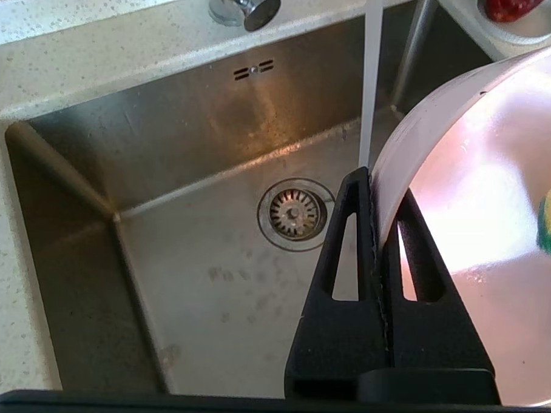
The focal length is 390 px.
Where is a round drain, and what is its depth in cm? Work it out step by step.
Pixel: (297, 201)
Edge pixels: (283, 248), (304, 179)
Size in the image = √((304 − 283)² + (248 − 179)²) = 72 px
True size ≈ 11.1 cm
Distance from the camera = focal length × true size / size in the image = 390 × 11.1 / 72 = 60.1 cm
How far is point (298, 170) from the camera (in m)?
0.601
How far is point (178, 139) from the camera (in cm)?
48.8
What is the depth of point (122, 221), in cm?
53.9
